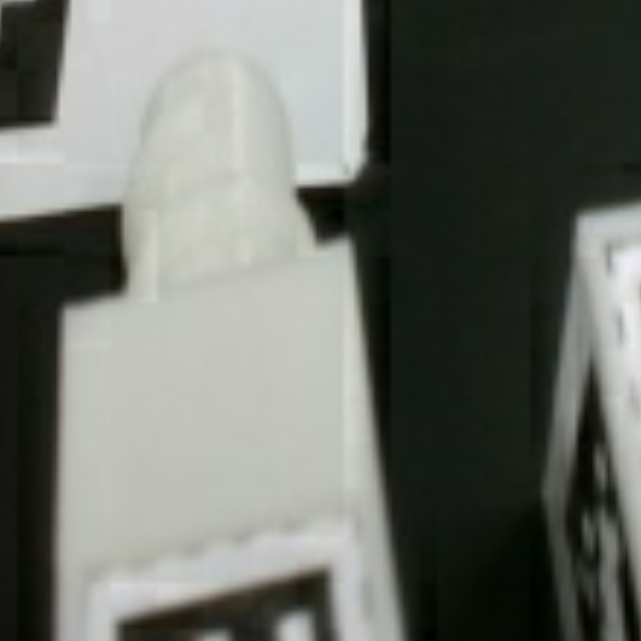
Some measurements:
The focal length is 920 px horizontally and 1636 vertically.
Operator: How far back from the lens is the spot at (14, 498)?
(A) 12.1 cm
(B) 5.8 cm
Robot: (A) 12.1 cm
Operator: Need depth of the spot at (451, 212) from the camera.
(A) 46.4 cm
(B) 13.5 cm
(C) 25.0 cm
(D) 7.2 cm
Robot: (B) 13.5 cm
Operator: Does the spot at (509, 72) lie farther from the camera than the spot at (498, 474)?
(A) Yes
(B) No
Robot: (A) Yes
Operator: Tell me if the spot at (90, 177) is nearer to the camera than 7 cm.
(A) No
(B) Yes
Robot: (A) No
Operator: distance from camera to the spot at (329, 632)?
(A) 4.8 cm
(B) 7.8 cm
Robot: (B) 7.8 cm
